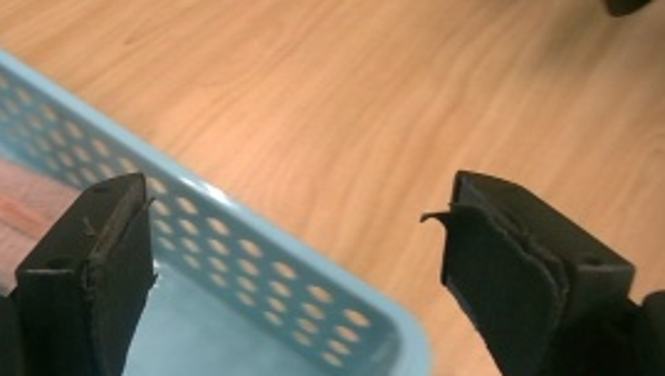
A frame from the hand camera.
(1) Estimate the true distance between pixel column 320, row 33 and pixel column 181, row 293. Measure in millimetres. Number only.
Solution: 201
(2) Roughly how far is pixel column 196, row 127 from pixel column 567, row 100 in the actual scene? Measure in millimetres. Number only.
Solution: 232
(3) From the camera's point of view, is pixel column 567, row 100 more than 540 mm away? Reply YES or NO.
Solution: NO.
